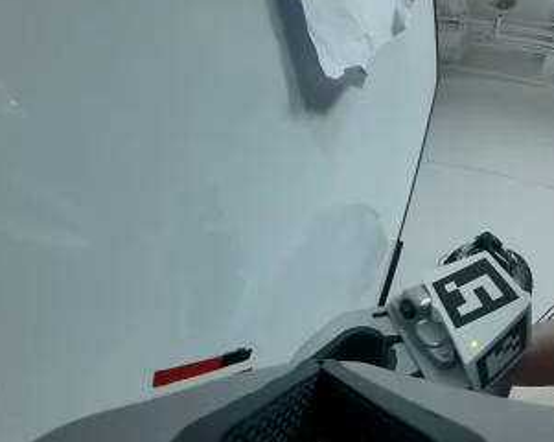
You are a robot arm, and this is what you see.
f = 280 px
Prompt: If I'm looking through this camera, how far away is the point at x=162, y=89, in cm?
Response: Estimated at 11.1 centimetres.

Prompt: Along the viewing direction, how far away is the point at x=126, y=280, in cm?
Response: That's 11.8 centimetres.

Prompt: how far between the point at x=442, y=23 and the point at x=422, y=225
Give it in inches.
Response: Close to 64.5 inches.

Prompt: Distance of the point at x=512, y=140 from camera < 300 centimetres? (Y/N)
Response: Y

